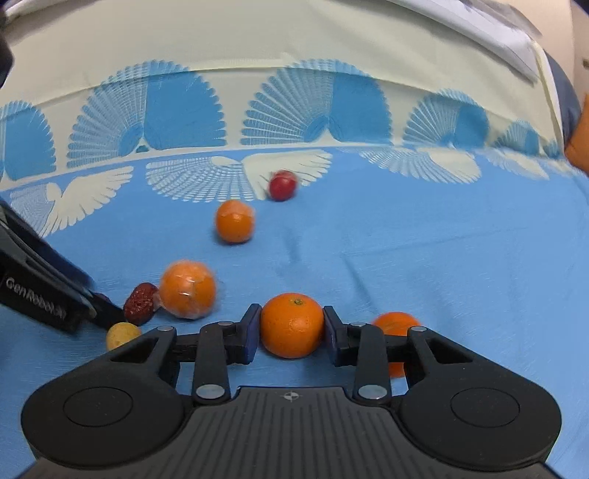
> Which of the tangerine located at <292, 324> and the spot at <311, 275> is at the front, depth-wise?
tangerine located at <292, 324>
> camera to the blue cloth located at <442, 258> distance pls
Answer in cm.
20.7
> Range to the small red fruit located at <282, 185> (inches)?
10.9
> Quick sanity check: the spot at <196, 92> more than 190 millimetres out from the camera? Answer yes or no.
Yes.
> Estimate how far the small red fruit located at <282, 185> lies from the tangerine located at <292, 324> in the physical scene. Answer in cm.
18.2
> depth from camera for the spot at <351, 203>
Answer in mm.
280
